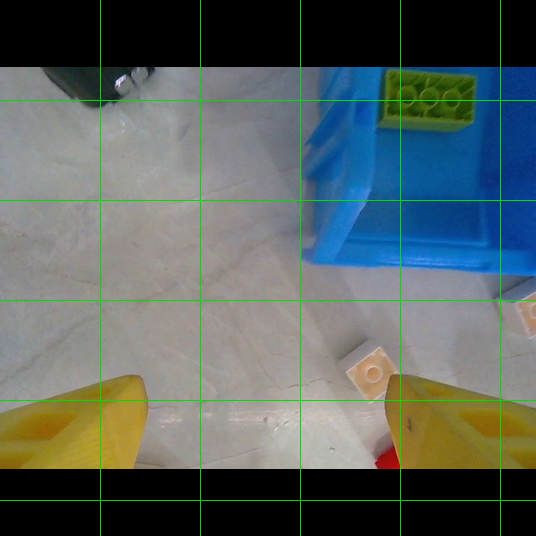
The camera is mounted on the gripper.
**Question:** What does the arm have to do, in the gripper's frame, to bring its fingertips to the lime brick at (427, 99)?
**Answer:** 11.4 cm to the right, 7.9 cm up and 18.8 cm forward

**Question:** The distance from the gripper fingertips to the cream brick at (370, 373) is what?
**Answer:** Roughly 17.2 cm

